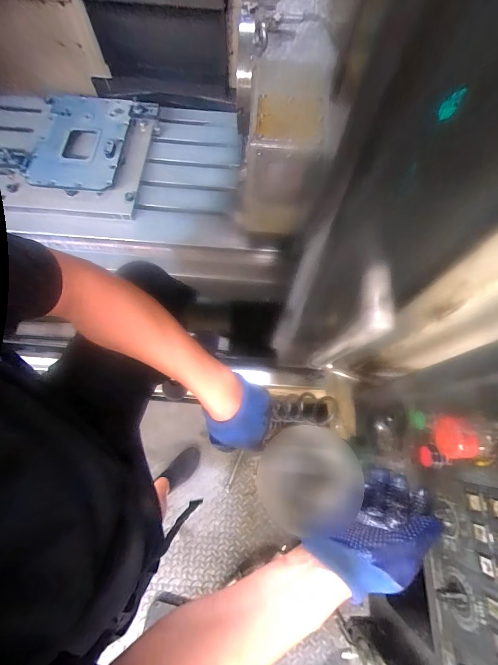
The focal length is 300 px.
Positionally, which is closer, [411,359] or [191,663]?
[191,663]

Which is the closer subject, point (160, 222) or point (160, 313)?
point (160, 313)

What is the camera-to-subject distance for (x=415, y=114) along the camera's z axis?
264 mm

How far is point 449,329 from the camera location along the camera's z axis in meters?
0.412

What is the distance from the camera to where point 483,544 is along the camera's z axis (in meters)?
0.281

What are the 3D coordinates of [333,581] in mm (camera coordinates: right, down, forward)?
(81, 240, 290)

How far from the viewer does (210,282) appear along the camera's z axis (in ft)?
3.300

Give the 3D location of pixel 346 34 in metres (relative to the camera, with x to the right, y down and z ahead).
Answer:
(0.197, -0.600, 0.606)

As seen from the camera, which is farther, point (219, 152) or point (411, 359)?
point (219, 152)

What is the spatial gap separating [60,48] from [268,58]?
1546 millimetres

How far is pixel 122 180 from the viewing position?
93.4 cm

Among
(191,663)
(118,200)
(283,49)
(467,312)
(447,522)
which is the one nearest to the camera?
(191,663)

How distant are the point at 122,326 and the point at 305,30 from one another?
0.706m

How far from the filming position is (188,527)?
3.847 feet

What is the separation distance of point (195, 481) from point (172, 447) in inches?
6.56

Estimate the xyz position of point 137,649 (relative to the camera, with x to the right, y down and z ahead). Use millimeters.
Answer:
(-106, 301, 286)

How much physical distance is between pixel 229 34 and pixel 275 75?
1.133m

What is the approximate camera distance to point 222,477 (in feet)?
4.068

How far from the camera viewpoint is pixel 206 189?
3.232ft

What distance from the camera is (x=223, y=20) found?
1324 millimetres

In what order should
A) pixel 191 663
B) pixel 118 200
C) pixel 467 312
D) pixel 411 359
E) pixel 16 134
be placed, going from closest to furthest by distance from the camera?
pixel 191 663 < pixel 467 312 < pixel 411 359 < pixel 118 200 < pixel 16 134

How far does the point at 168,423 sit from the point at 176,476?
235mm

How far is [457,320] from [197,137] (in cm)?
107.5
